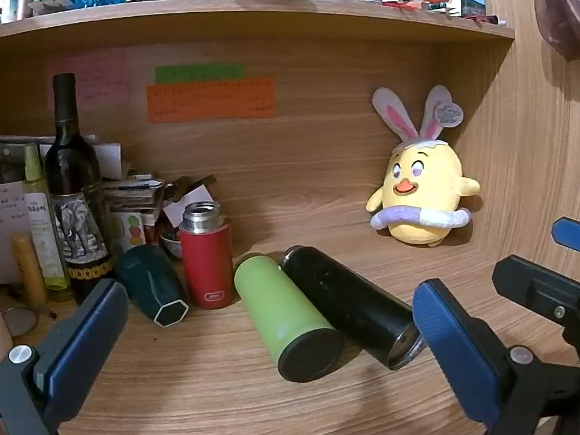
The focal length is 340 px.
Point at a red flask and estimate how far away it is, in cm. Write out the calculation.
Location: (207, 256)
Opposite edges: (181, 257), (232, 253)
Apparent size = √((232 − 181)² + (257 − 253)²) = 51 px
Real size ≈ 6.0 cm
Distance from the camera = focal length × real size / apparent size = 340 × 6.0 / 51 = 40.0 cm
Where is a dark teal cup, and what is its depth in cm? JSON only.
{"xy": [152, 289], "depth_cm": 35.8}
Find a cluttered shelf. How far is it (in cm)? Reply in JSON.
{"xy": [247, 10], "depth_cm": 30.7}
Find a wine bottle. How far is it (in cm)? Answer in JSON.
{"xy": [73, 191], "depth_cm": 33.7}
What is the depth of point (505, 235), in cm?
44.4
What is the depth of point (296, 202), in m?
0.614
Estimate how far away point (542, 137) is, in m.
0.358
